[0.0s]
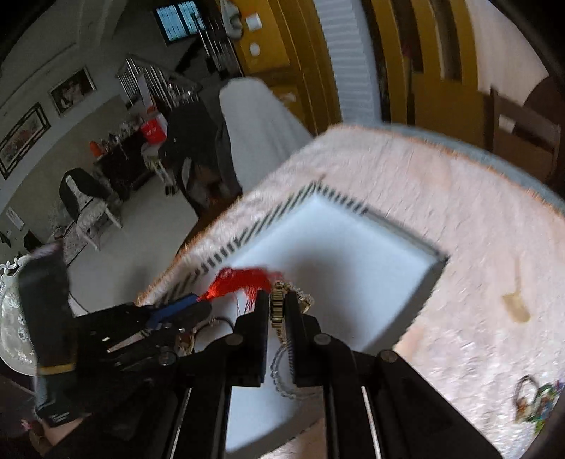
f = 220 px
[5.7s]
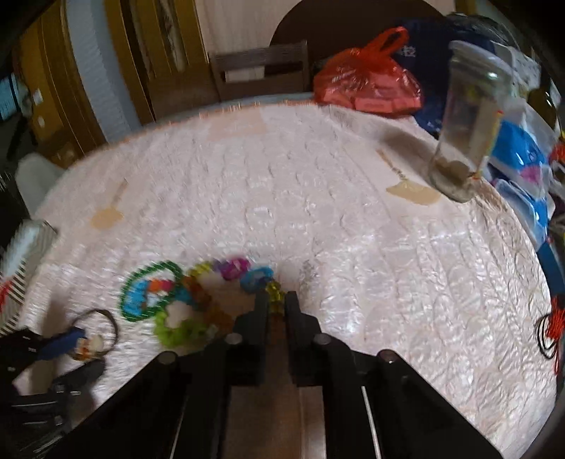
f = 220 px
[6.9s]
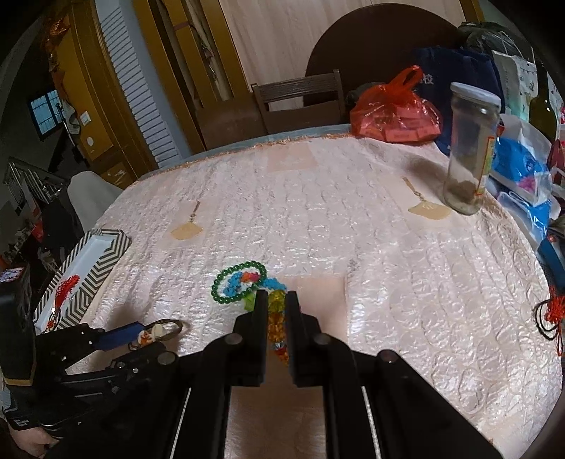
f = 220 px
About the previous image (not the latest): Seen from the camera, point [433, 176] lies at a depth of 0.20 m.
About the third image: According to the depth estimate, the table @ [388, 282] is 0.19 m from the camera.
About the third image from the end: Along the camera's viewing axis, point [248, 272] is 0.22 m out.
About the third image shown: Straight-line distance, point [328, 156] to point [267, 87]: 0.62 m.
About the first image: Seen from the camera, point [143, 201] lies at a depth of 2.42 m.
